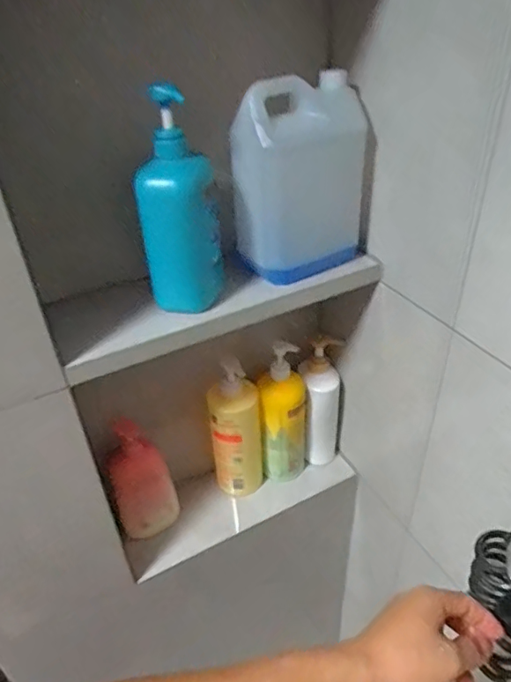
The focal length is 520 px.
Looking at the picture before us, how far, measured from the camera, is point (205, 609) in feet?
2.854

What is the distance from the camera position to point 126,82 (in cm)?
44.9

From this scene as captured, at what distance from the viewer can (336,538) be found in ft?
3.147

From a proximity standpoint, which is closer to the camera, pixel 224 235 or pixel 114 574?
pixel 224 235

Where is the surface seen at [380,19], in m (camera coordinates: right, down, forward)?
(0.142, -0.365, 0.588)

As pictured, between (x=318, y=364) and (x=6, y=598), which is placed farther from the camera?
(x=318, y=364)

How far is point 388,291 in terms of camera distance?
71.9 centimetres

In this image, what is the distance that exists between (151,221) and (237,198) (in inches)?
4.29

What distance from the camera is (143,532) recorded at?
2.733 feet

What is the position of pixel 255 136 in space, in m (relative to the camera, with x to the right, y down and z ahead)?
(0.000, -0.227, 0.572)

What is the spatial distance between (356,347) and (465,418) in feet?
0.641

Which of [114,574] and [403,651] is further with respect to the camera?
[114,574]

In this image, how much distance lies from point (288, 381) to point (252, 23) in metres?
0.491

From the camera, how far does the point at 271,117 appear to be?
22.78 inches

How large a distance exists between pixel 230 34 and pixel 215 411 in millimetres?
514

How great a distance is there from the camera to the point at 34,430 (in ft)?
1.875

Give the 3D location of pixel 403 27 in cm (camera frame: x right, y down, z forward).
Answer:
(16.1, -34.2, 56.4)

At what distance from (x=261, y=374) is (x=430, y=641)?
1.591ft

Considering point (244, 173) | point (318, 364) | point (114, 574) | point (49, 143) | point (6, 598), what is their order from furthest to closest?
point (318, 364) > point (114, 574) > point (6, 598) > point (244, 173) > point (49, 143)

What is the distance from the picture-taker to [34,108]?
307 millimetres

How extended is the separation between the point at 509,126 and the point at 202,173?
0.307 metres

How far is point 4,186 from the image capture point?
37.9 centimetres

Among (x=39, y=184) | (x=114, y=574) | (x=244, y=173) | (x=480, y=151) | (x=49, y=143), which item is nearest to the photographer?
(x=49, y=143)
